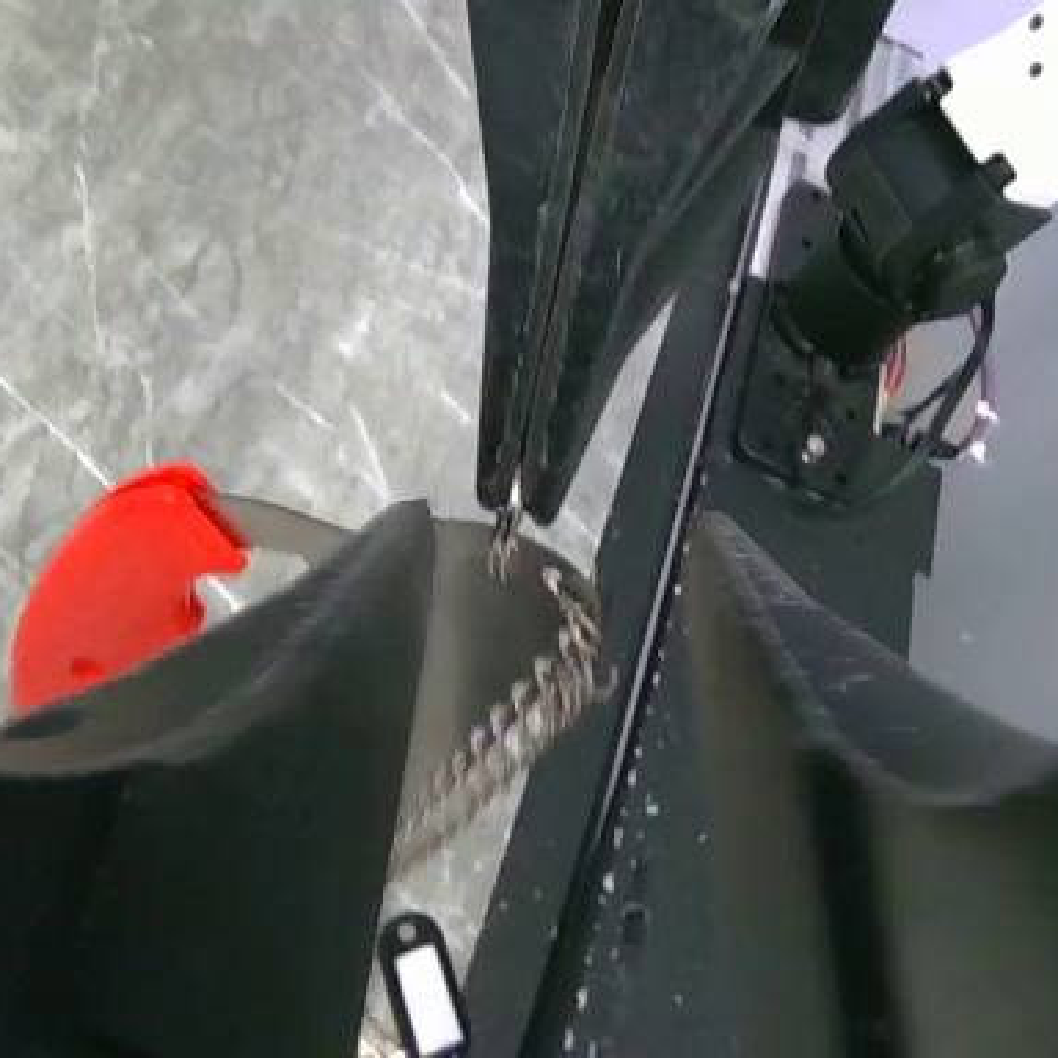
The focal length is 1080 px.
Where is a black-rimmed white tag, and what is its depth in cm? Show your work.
Position in the image: (422, 987)
Edges: (388, 997), (455, 979)
Size in pixels = sqrt((455 - 388)^2 + (997 - 979)^2) = 69 px
True size ≈ 2.2 cm
Depth = focal length * true size / size in pixels = 1080 * 2.2 / 69 = 34.4 cm
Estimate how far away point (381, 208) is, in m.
0.504
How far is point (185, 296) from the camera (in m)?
0.440
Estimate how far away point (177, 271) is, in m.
0.445
